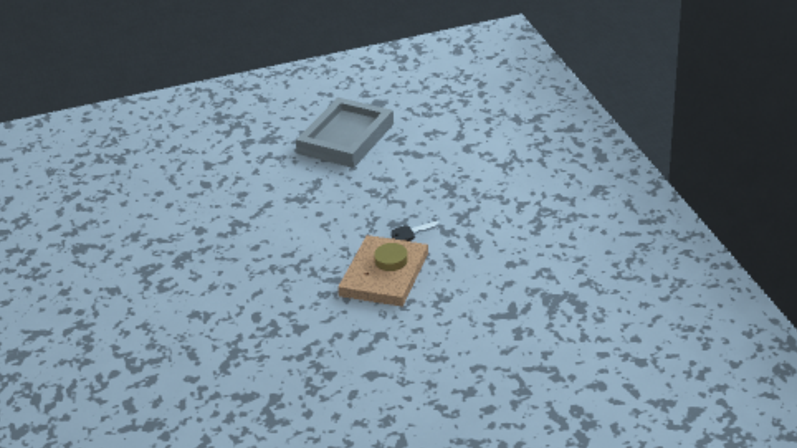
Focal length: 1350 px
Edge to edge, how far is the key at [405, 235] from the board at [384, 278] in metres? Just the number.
0.006
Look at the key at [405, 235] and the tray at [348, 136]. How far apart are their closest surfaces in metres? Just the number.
0.111
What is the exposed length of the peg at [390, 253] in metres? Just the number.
0.009
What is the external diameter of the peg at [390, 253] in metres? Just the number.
0.029
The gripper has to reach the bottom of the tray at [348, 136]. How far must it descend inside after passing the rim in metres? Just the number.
0.009
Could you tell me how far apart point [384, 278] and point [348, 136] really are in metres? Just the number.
0.228
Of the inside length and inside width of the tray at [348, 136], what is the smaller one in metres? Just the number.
0.047
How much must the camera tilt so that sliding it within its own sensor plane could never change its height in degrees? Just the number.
52
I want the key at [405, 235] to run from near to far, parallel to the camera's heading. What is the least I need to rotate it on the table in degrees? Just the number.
71
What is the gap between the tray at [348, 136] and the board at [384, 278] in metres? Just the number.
0.120
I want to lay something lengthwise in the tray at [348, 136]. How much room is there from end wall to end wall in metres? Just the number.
0.067
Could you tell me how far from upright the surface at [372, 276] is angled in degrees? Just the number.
88
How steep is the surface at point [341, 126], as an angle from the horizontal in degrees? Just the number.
1
